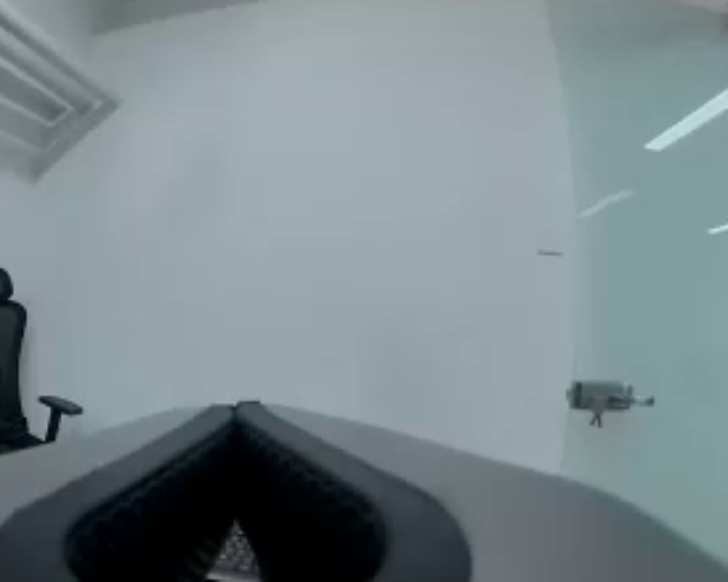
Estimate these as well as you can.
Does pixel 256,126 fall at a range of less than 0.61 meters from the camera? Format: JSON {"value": false}
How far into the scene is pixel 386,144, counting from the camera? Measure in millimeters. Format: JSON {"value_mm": 1427}
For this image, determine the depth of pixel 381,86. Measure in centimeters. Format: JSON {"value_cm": 145.3}
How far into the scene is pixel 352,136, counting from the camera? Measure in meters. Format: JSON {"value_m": 1.446}
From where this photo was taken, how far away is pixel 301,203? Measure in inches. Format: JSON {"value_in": 56.7}
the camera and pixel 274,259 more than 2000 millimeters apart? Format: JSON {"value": false}
